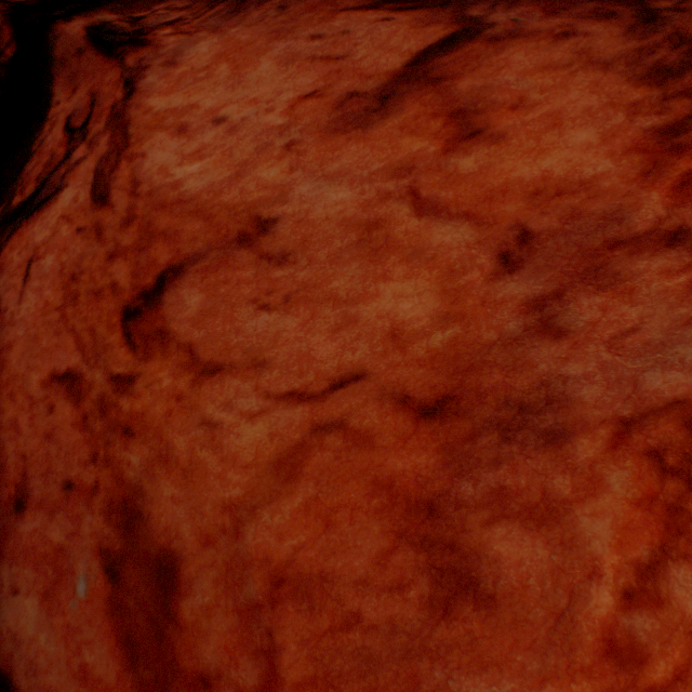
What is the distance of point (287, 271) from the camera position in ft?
7.77

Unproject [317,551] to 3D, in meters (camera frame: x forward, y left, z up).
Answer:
(1.75, 0.15, -1.04)

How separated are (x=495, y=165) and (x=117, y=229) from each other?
10.3 feet

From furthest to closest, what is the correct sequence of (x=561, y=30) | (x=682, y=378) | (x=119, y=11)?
(x=119, y=11), (x=561, y=30), (x=682, y=378)

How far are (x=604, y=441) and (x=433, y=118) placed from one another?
2358 millimetres

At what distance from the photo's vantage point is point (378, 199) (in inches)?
94.0

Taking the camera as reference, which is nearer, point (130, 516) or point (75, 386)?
point (130, 516)

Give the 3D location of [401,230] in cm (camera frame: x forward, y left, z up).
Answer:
(226, -36, 75)

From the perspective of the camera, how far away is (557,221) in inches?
80.1

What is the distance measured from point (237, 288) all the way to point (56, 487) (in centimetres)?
202

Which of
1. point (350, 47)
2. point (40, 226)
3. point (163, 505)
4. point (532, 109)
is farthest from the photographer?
point (40, 226)

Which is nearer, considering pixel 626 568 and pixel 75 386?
pixel 626 568

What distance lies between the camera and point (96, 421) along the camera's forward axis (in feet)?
8.45

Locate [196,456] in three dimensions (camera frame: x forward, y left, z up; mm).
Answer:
(2129, 921, -682)

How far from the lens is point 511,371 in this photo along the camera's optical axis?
182cm

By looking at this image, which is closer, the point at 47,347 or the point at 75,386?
the point at 75,386

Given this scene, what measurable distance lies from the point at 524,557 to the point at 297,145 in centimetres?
305

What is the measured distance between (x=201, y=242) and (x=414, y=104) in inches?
75.6

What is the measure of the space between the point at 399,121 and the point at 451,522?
2686mm

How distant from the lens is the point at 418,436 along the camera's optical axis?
1.82m

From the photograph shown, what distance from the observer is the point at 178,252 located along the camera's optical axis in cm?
267

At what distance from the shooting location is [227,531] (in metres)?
1.92

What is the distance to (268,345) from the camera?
2213 mm
